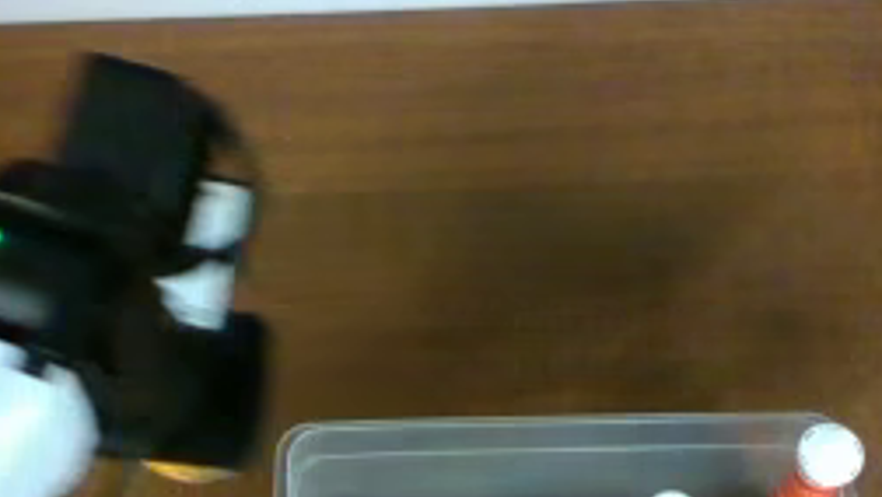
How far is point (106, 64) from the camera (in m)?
0.572
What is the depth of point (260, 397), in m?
0.679
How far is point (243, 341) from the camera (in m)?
0.683
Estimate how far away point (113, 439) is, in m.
0.684
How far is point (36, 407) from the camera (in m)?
0.484
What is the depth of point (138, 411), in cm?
62.1
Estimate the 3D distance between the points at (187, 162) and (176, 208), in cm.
1.7
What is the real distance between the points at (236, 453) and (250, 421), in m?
0.015
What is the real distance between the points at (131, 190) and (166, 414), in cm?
11.0
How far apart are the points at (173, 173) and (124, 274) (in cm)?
8.9
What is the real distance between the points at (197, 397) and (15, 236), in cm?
16.7
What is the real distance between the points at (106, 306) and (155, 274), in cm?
4.3
